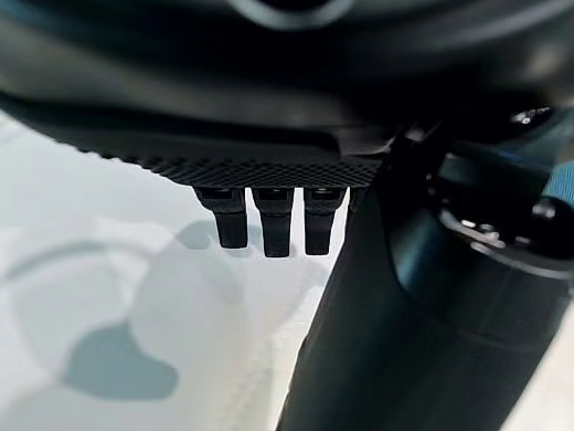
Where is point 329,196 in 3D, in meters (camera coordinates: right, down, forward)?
(0.016, -0.007, 0.120)

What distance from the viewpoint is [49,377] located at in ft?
0.580

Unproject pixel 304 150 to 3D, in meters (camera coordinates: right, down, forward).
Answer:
(0.004, -0.013, 0.067)

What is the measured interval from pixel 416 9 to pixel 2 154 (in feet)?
0.747

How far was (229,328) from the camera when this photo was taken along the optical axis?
214 millimetres

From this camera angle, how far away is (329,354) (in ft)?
0.240

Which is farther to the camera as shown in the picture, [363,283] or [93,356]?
[93,356]

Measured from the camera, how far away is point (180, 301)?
8.16 inches

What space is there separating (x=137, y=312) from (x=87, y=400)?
48mm

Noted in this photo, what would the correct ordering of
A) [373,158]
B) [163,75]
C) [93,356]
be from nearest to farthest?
[163,75], [373,158], [93,356]

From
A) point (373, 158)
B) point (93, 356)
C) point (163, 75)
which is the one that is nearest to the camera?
point (163, 75)

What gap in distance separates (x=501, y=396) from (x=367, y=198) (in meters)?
0.045

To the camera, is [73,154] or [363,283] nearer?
[363,283]

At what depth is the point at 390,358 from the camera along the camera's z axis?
6.2cm

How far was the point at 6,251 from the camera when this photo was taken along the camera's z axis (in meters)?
0.182

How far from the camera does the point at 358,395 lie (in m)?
0.068

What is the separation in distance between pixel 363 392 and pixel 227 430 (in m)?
0.167

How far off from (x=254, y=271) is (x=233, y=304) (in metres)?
0.026

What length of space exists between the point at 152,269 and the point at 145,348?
1.76 inches

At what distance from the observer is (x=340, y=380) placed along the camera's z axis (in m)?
0.071

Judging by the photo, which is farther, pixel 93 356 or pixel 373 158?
pixel 93 356

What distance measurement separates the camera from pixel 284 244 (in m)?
0.159

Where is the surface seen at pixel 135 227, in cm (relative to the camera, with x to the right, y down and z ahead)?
(-9.1, 0.7, 20.9)
